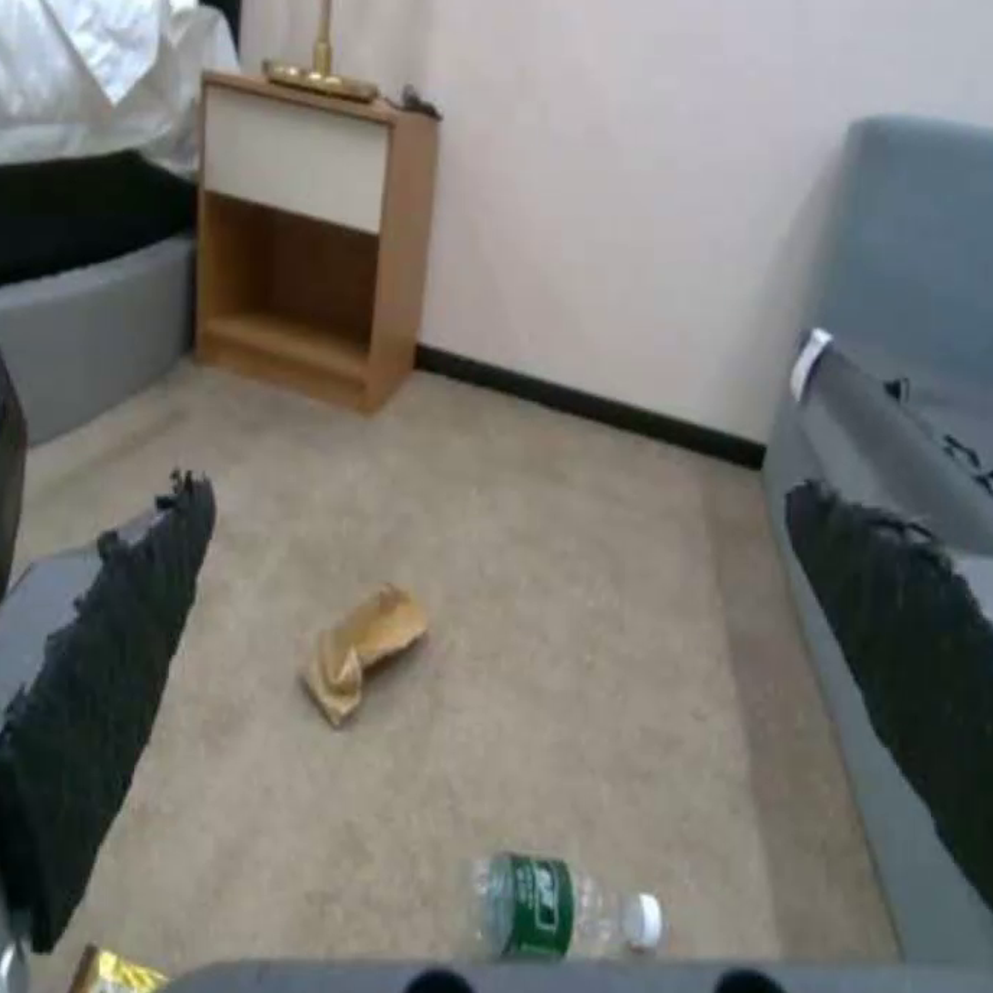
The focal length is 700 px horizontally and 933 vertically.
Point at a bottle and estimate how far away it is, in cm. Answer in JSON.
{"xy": [540, 911], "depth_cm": 55.0}
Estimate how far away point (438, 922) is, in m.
0.593
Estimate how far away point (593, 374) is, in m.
1.611
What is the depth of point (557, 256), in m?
1.568
